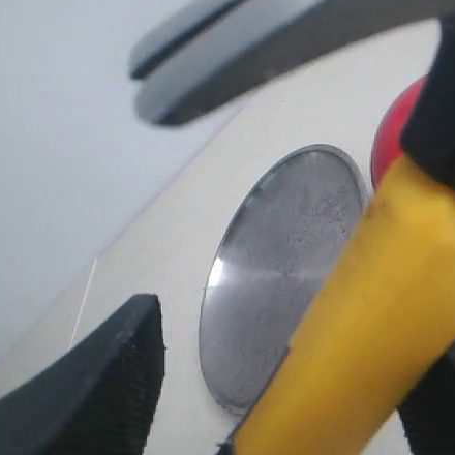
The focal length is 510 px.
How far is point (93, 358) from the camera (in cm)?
8.6
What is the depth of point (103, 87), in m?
0.560
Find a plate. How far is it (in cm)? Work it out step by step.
Pixel: (271, 280)
Edges: (206, 381), (334, 148)
Size in pixels = √((334 − 206)² + (381 − 148)²) = 266 px
Actual size ≈ 20.0 cm
Depth = focal length × actual size / size in pixels = 510 × 20.0 / 266 = 38.3 cm
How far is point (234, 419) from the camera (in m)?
0.362
